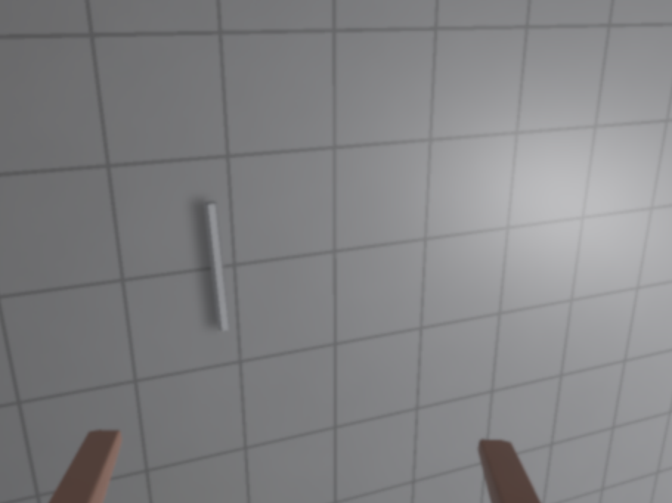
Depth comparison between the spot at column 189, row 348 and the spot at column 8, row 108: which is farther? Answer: The more distant is the spot at column 189, row 348.
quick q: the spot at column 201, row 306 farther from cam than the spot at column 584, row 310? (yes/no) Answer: No
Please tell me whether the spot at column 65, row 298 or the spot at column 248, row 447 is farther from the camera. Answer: The spot at column 248, row 447 is further away.
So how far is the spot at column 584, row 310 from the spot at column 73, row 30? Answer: My estimate is 30.5 cm.
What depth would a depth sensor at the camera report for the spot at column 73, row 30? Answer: Maybe 24.2 cm.
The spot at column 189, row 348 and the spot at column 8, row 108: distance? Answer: Roughly 12.5 cm.
